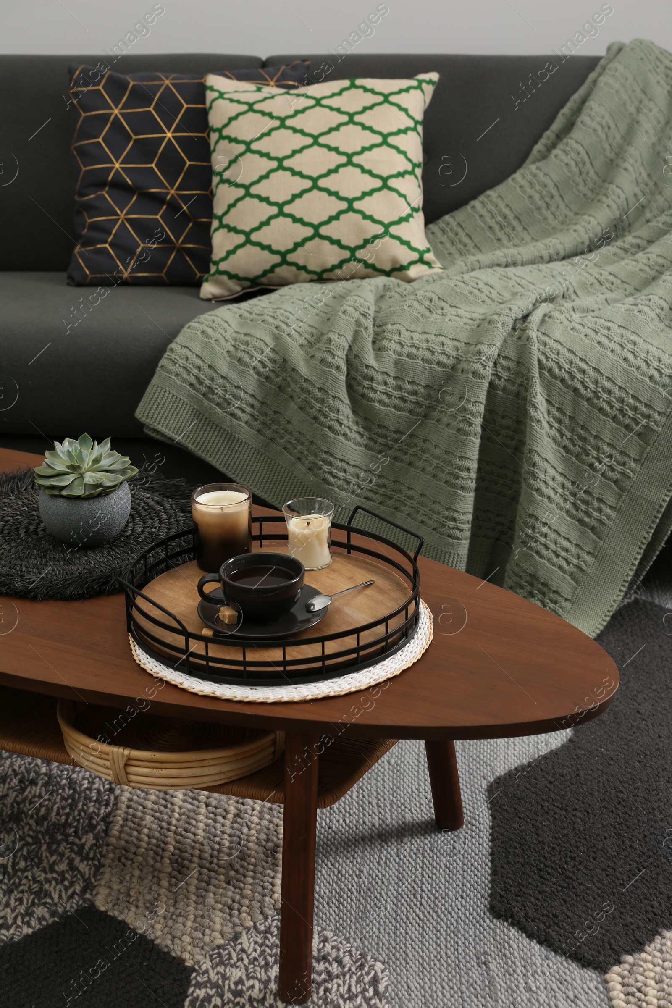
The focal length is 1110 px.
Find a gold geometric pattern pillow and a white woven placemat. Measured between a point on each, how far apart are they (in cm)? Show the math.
Gold geometric pattern pillow: at (146, 174), depth ≈ 241.0 cm
White woven placemat: at (307, 686), depth ≈ 118.6 cm
Difference across the image ≈ 99.3 cm
Depth difference = 241.0 - 118.6 = 122.4 cm
Total distance = √(difference across the image² + depth difference²) = √(99.3² + 122.4²) = 157.6 cm
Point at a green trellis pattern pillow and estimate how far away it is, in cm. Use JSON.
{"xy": [316, 182], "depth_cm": 227.5}
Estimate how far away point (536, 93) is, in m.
2.484
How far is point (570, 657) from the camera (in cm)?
124.3
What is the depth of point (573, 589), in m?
1.847
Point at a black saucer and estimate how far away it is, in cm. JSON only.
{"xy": [261, 628], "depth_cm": 124.3}
